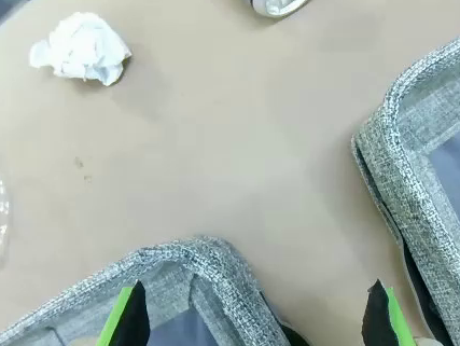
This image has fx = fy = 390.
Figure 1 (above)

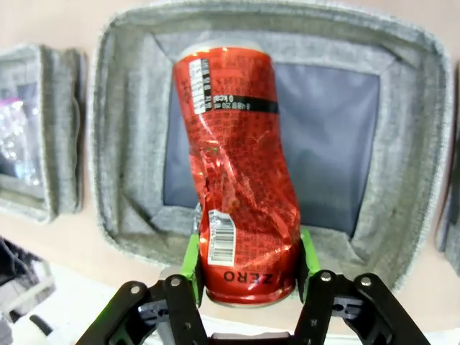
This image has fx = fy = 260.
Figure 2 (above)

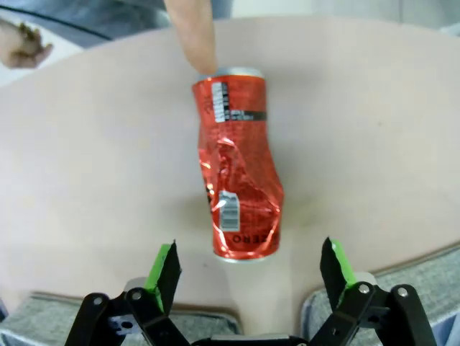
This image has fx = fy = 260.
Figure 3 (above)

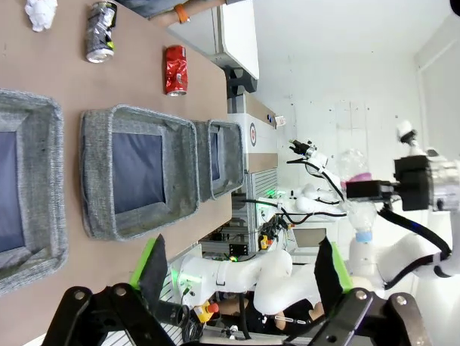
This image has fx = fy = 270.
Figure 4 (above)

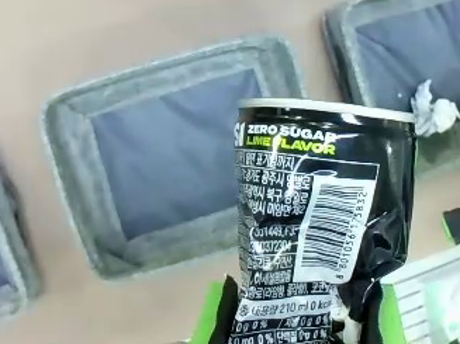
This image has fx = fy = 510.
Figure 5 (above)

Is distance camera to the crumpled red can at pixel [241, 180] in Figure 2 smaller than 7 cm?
No.
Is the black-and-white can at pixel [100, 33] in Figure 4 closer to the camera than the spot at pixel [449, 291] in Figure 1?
No.
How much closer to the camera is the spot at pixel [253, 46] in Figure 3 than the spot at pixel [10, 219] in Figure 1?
7.6 cm.
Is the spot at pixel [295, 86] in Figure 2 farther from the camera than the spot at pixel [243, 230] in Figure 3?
Yes.
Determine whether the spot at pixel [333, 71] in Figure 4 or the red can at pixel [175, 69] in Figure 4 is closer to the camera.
The red can at pixel [175, 69] in Figure 4.
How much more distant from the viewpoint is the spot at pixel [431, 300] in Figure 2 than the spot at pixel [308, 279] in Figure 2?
13.9 cm.
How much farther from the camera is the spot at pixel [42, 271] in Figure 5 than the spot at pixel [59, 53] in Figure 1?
38.4 cm.
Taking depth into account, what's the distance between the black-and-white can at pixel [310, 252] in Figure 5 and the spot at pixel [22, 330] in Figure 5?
61.4 cm.
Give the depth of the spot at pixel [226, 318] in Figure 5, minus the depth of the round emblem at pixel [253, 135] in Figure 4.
-198.1 cm.
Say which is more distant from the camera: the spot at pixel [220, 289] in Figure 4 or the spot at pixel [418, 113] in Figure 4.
The spot at pixel [418, 113] in Figure 4.
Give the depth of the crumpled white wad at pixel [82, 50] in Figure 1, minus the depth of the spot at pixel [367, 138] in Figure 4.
-301.1 cm.
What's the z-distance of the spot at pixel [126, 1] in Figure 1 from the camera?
27.9 cm.
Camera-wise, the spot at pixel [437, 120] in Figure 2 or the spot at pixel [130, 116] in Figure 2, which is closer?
The spot at pixel [437, 120] in Figure 2.
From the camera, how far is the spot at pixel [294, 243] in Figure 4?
274.7 cm.
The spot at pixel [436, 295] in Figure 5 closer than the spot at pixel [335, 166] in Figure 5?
No.
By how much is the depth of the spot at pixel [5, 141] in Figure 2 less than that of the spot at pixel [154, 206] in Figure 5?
34.1 cm.
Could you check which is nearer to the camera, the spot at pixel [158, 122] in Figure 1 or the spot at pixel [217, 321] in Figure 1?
The spot at pixel [217, 321] in Figure 1.
